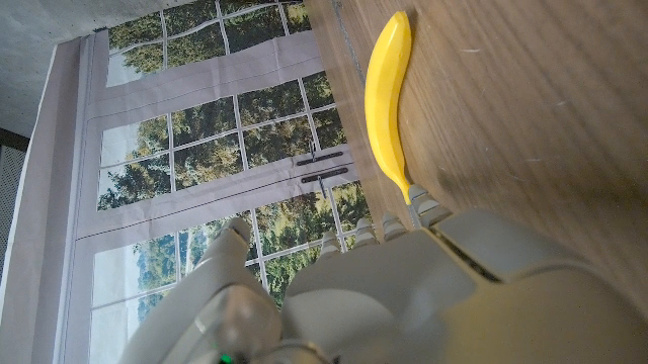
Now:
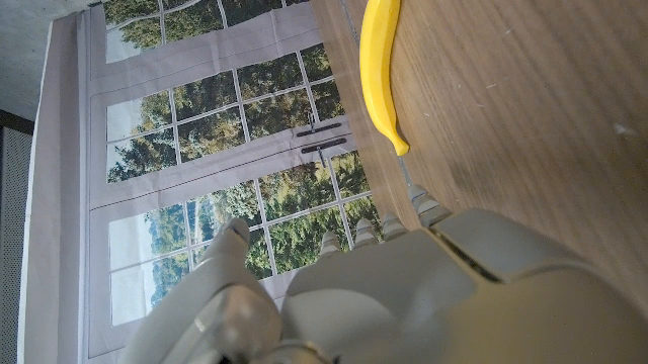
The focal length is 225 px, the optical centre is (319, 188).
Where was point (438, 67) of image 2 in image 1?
[458, 121]
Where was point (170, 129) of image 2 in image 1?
[166, 155]
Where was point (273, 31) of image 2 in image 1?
[276, 59]
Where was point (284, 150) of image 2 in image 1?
[282, 179]
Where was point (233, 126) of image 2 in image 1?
[231, 154]
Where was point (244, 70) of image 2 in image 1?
[245, 96]
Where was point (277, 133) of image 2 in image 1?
[277, 162]
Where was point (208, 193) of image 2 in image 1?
[201, 223]
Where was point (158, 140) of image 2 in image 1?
[153, 166]
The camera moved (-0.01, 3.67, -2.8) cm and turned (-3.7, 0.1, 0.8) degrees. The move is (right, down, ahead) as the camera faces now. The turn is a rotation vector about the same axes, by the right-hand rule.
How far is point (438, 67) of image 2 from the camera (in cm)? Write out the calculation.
Same point in image 1: (458, 121)
Lens distortion: small, but non-square pixels can throw off triangulation
Depth ≈ 18.7 cm
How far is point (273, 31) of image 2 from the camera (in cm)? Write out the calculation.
Same point in image 1: (276, 59)
Lens distortion: small, but non-square pixels can throw off triangulation
Depth ≈ 70.0 cm
